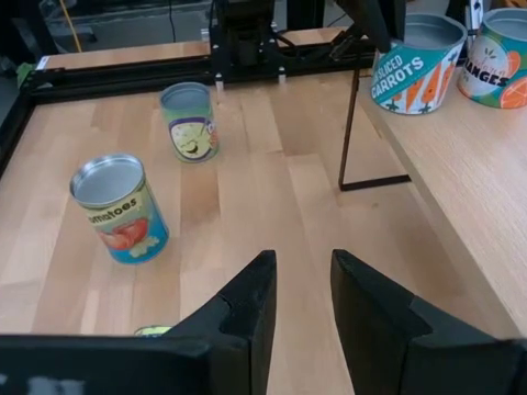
[INFO] TCP to the blue carrot-label can along tool axis: 19.9 cm
[INFO] the blue carrot-label can side relative to gripper (left/right): right
[INFO] the blue carrot-label can up/down offset (gripper frame): up 5.3 cm
